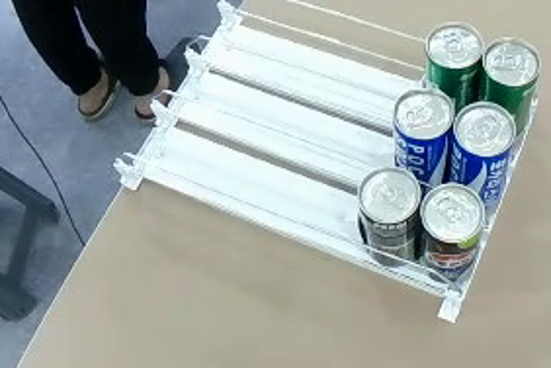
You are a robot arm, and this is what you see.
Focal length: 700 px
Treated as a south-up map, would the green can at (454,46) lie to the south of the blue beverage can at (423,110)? Yes.
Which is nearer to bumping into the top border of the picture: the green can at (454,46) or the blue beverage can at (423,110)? The green can.
